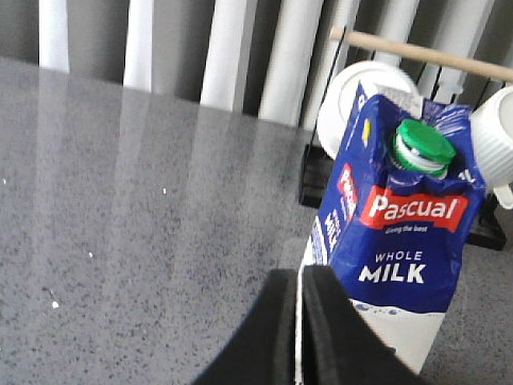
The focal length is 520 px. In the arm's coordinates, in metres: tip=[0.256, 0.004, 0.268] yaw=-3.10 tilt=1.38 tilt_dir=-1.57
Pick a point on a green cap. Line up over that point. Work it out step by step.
Green cap: pixel (422, 146)
Going straight down, the gripper lands: below the image
Offset right in the image ≈ 0.058 m
Offset up in the image ≈ 0.130 m
Image right, in the arm's axes = (cos(yaw), sin(yaw)) = (cos(-3.10), sin(-3.10)) = (-0.999, -0.042)
Image up, in the arm's axes = (-sin(yaw), cos(yaw)) = (0.042, -0.999)
Move = offset right · image right + offset up · image up = 0.058 · (-0.999, -0.042) + 0.130 · (0.042, -0.999) = (-0.052, -0.132) m
Target = tip + move = (0.256, 0.004) + (-0.052, -0.132) = (0.204, -0.128) m
Distance to move = √((-0.052)² + (-0.132)²) = 0.142 m
Already lined up (within 0.02 m)? 0.142 ≥ 0.02, so no
